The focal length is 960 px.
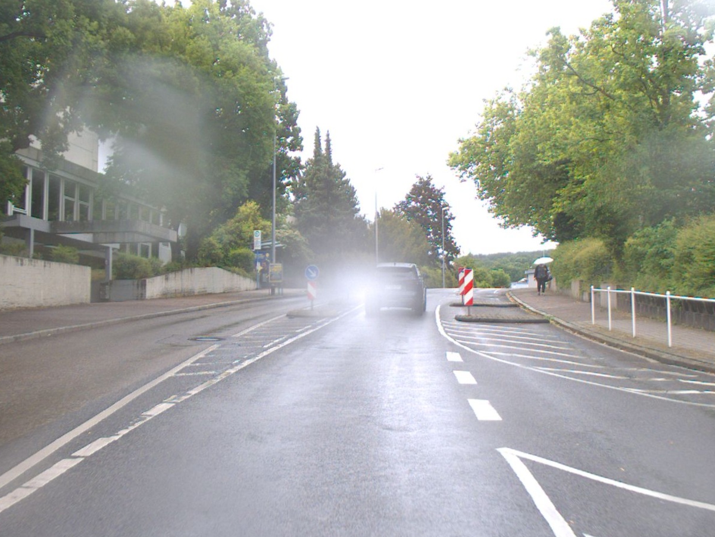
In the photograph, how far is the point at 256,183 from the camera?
51429mm

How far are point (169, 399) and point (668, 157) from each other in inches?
828

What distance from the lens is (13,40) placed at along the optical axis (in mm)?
20707

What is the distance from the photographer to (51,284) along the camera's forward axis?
2916 cm

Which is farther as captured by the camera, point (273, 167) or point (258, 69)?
point (273, 167)

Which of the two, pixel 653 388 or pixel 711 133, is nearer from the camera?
pixel 653 388

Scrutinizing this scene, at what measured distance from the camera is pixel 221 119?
44.0 meters

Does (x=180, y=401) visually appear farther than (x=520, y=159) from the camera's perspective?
No

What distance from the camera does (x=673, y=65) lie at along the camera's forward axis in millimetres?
29004

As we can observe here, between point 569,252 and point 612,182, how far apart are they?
793 inches

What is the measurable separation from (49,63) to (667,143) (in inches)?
736

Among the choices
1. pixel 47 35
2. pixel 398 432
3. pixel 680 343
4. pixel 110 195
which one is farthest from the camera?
pixel 110 195

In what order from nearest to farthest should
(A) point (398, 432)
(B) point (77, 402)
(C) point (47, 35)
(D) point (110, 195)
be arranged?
(A) point (398, 432), (B) point (77, 402), (C) point (47, 35), (D) point (110, 195)

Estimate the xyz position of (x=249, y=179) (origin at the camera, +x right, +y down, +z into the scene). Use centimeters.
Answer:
(-548, -428, 4836)

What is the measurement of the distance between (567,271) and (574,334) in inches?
878

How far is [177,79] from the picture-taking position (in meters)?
29.3

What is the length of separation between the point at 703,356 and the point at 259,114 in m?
30.3

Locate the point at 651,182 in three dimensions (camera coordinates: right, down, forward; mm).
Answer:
(8187, -2289, 27232)

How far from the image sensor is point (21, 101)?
1077 inches

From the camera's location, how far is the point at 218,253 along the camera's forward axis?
59145 millimetres

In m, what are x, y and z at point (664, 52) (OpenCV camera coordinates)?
(9.62, -6.46, 30.54)

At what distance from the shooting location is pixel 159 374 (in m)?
13.3

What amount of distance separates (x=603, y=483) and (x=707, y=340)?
42.4 ft
